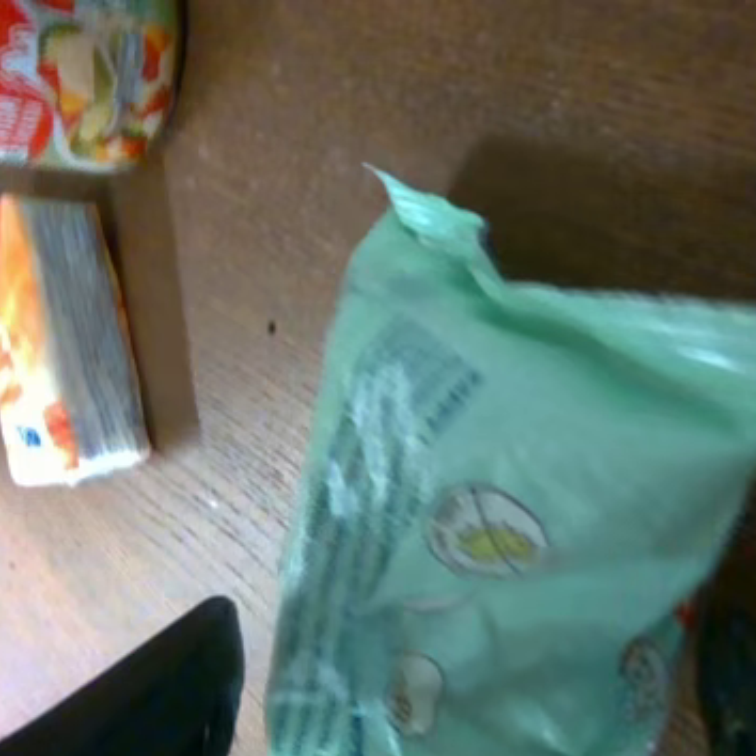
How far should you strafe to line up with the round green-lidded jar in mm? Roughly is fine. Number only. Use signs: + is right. -95
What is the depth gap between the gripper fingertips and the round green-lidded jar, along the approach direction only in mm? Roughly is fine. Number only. 83
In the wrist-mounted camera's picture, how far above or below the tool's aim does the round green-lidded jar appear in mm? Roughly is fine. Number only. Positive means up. 69
